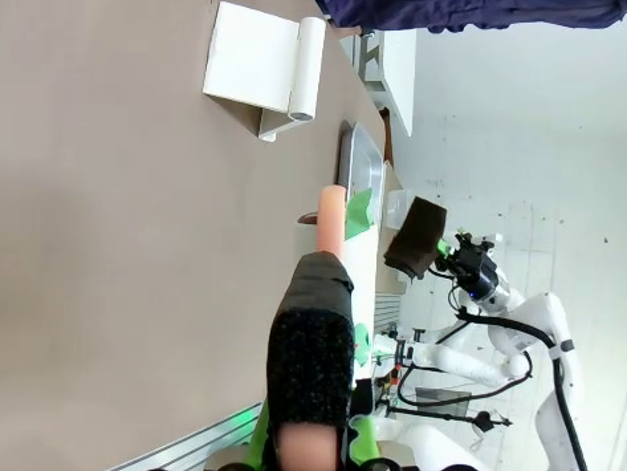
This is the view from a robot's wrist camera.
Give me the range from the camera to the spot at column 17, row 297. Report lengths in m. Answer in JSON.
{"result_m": 0.259}

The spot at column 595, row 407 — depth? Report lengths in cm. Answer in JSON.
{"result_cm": 246.5}

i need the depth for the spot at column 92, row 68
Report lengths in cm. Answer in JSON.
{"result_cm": 30.3}

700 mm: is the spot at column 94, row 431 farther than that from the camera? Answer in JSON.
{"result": false}

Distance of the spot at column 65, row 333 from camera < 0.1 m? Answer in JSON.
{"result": false}

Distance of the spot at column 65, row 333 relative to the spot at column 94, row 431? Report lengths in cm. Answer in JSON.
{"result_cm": 9.0}

